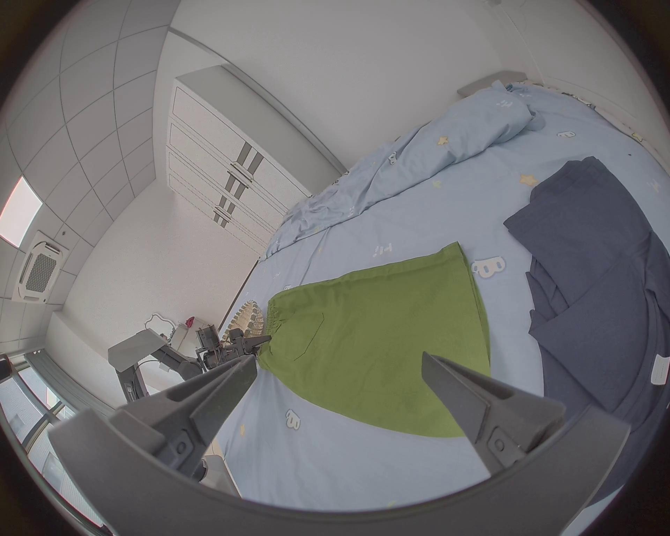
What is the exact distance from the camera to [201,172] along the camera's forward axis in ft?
4.711

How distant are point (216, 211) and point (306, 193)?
137.9 centimetres

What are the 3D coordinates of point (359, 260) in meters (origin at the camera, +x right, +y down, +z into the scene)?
(0.063, -0.021, 0.451)

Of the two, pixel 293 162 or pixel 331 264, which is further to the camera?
pixel 293 162

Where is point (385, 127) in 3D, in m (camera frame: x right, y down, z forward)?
(0.403, -1.102, 1.164)

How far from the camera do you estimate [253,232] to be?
210.0cm

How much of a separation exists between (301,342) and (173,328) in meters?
3.463

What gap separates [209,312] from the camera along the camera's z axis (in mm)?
2859

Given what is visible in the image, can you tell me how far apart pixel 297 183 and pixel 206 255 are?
259.9 cm

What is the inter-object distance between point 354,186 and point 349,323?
0.543 metres

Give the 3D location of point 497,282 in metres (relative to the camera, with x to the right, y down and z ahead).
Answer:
(0.219, 0.018, 0.191)

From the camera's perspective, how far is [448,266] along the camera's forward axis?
0.826 ft

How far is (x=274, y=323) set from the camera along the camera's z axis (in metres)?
0.483

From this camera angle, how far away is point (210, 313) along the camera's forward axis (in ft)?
9.445

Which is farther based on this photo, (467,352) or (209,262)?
(209,262)

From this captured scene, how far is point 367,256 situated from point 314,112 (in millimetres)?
1500

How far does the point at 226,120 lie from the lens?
3.075 ft

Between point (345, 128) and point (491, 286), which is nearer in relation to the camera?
point (491, 286)

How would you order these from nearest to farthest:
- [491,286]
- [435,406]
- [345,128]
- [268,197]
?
[435,406] → [491,286] → [345,128] → [268,197]

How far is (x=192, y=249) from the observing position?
8.891 ft

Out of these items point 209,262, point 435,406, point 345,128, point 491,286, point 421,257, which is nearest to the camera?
point 435,406

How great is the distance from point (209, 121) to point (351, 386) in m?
1.757

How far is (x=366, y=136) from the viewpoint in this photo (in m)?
1.282
